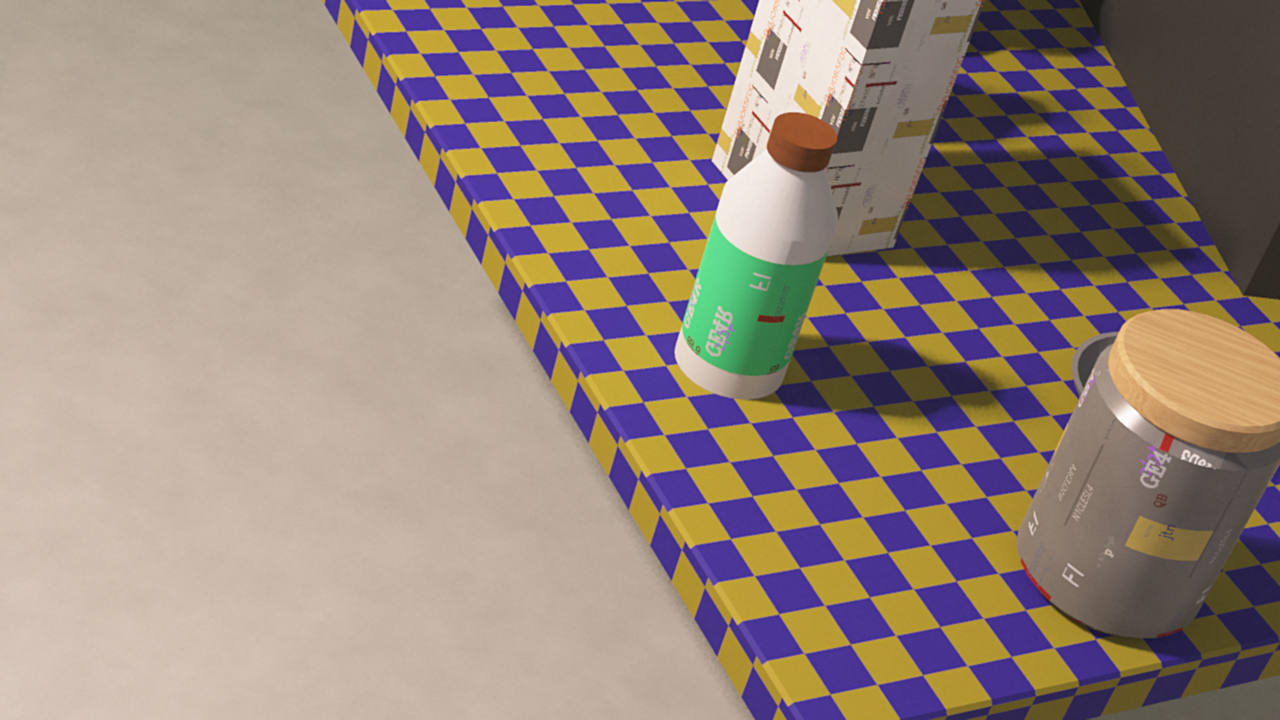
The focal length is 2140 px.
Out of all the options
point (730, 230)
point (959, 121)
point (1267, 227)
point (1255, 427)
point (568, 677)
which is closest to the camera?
point (1255, 427)

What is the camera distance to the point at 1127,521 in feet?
3.021

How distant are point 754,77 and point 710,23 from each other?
0.602ft

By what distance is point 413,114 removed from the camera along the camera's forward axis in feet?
3.881

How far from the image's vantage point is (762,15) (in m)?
1.136

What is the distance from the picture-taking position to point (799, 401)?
104.6 centimetres

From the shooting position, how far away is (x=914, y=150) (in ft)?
3.698

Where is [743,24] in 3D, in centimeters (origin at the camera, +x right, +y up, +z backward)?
(6.5, 20.9, -133.2)

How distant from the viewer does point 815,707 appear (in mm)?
887

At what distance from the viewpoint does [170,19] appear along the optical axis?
2.320m

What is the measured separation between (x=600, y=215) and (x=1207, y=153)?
15.30 inches

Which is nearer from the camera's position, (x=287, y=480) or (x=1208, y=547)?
(x=1208, y=547)

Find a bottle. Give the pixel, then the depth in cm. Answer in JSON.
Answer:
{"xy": [761, 263], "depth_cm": 98.7}

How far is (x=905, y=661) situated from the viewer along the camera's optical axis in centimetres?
92.0

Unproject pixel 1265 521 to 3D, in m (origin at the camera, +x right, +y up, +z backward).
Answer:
(0.309, -0.080, -1.056)

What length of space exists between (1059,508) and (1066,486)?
0.038ft

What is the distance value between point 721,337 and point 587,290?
3.63 inches

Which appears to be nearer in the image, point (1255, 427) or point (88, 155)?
point (1255, 427)
